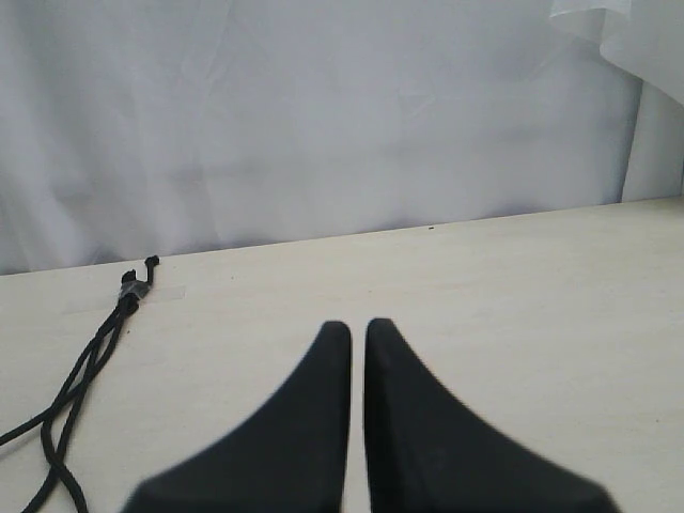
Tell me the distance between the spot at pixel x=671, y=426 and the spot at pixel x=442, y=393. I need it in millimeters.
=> approximately 386mm
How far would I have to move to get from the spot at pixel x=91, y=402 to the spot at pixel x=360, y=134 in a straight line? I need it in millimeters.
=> approximately 441mm
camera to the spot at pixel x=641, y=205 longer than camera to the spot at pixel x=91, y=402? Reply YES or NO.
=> YES
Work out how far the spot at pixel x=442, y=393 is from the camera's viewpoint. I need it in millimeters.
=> approximately 84mm
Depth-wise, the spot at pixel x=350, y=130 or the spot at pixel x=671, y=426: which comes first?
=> the spot at pixel x=671, y=426
